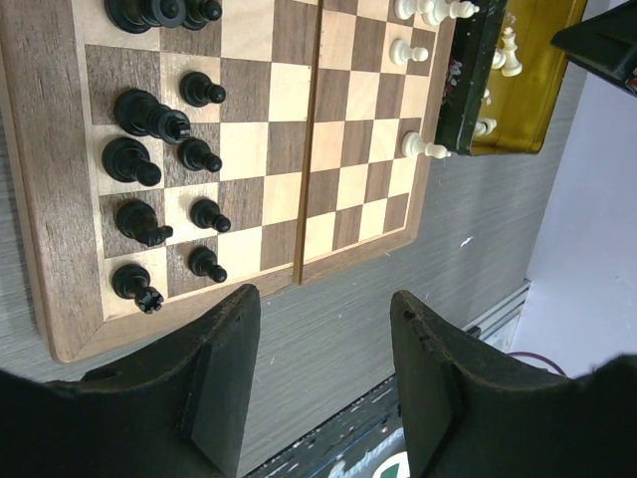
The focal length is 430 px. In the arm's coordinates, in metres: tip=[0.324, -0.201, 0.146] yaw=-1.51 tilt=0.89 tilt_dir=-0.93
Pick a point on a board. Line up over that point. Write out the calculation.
Board: at (71, 60)
Spot straight below the gripper: (175, 215)
Error right in the picture ≈ -0.033 m
Error up in the picture ≈ 0.073 m
Picture right, in the arm's axes = (cos(yaw), sin(yaw)) = (cos(-1.51), sin(-1.51)) = (0.061, -0.998)
Picture up, in the arm's axes = (-sin(yaw), cos(yaw)) = (0.998, 0.061)
Move = error right × picture right + error up × picture up = -0.033 × (0.061, -0.998) + 0.073 × (0.998, 0.061) = (0.071, 0.037) m
Goal = tip + move = (0.324, -0.201) + (0.071, 0.037) = (0.395, -0.164) m
Length of the move = √(0.071² + 0.037²) = 0.080 m
Lined up before moving (within 0.02 m)? 0.080 ≥ 0.02, so no
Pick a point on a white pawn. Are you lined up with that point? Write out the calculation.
White pawn: at (413, 146)
Spot straight below the gripper: (175, 215)
Error right in the picture ≈ 0.189 m
Error up in the picture ≈ 0.007 m
Picture right, in the arm's axes = (cos(yaw), sin(yaw)) = (cos(-1.51), sin(-1.51)) = (0.061, -0.998)
Picture up, in the arm's axes = (-sin(yaw), cos(yaw)) = (0.998, 0.061)
Move = error right × picture right + error up × picture up = 0.189 × (0.061, -0.998) + 0.007 × (0.998, 0.061) = (0.019, -0.188) m
Goal = tip + move = (0.324, -0.201) + (0.019, -0.188) = (0.343, -0.389) m
Length of the move = √(0.019² + (-0.188)²) = 0.189 m
Lined up (within 0.02 m)? 0.189 ≥ 0.02, so no
